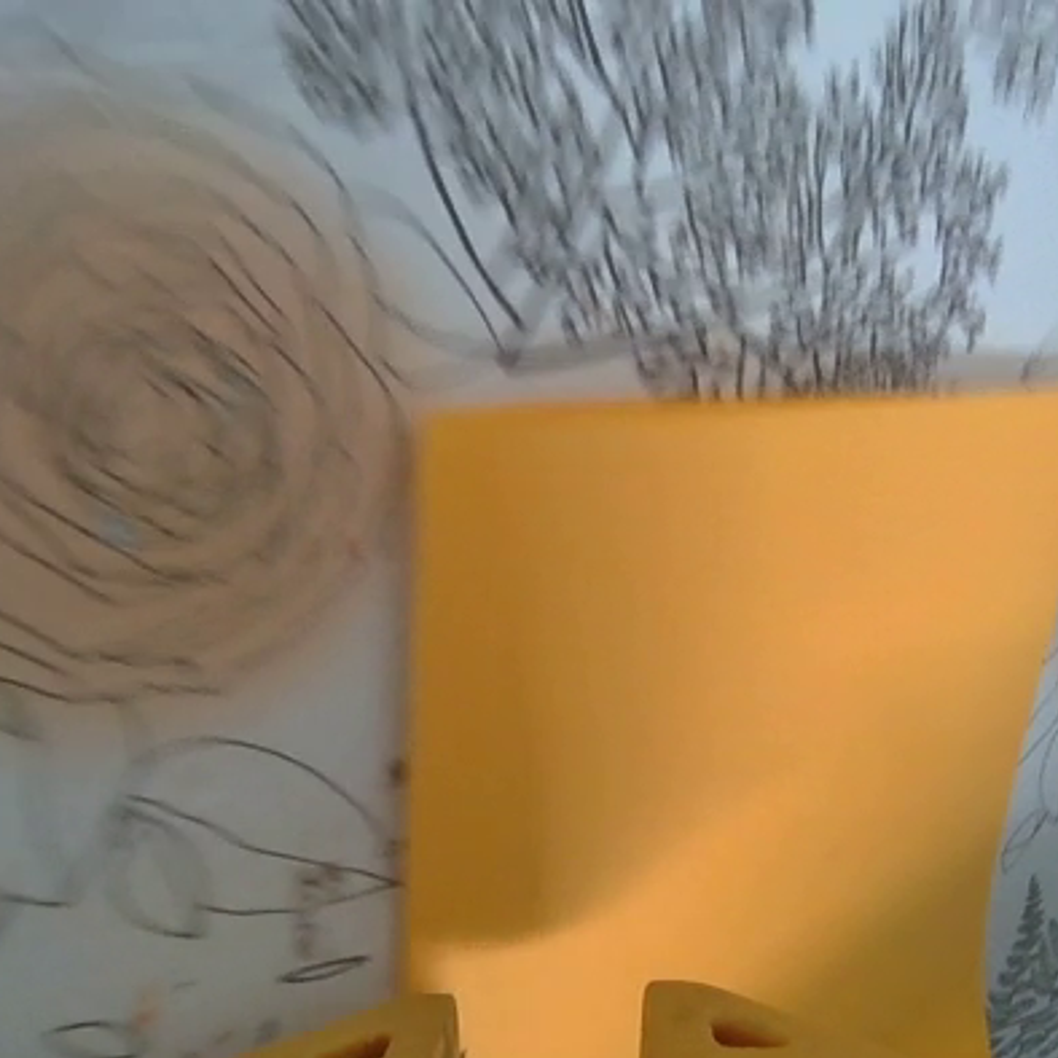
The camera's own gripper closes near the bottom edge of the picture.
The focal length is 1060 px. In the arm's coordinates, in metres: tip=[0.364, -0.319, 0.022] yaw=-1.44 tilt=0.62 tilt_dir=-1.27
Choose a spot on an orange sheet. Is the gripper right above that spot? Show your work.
Orange sheet: at (734, 643)
Spot straight below the gripper: (482, 973)
Gap right in the picture ≈ 0.029 m
Gap up in the picture ≈ 0.028 m
Picture right, in the arm's axes = (cos(yaw), sin(yaw)) = (cos(-1.44), sin(-1.44)) = (0.130, -0.991)
Picture up, in the arm's axes = (-sin(yaw), cos(yaw)) = (0.991, 0.130)
Move = gap right × picture right + gap up × picture up = 0.029 × (0.130, -0.991) + 0.028 × (0.991, 0.130) = (0.032, -0.025) m
New position = tip + move = (0.364, -0.319) + (0.032, -0.025) = (0.396, -0.344) m
Distance to move = √(0.032² + (-0.025)²) = 0.041 m
Lined up (within 0.02 m)? 0.041 ≥ 0.02, so no
